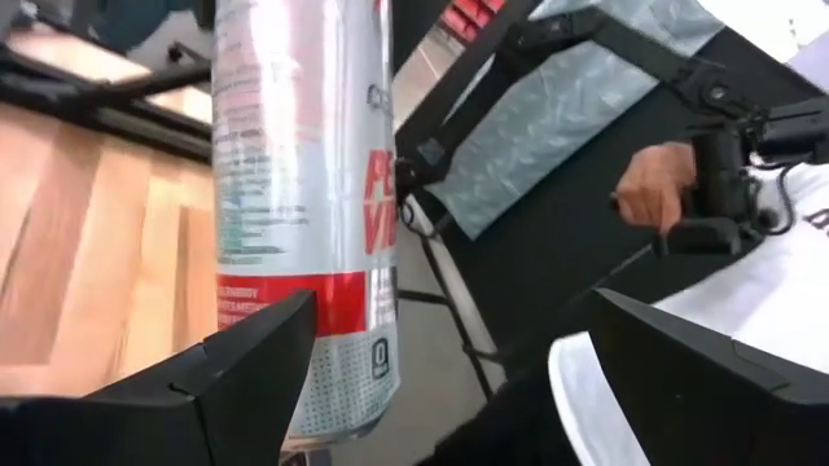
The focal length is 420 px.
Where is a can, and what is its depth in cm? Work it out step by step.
Pixel: (305, 194)
Edges: (217, 225), (394, 221)
Span in pixels = √((394 - 217)² + (225 - 221)²) = 177 px
True span ≈ 5.6 cm
Distance from the camera = focal length · true span / span in pixels = 420 · 5.6 / 177 = 13.3 cm
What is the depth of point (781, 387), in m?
0.06
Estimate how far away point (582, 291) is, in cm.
186.5
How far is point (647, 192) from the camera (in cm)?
44.4
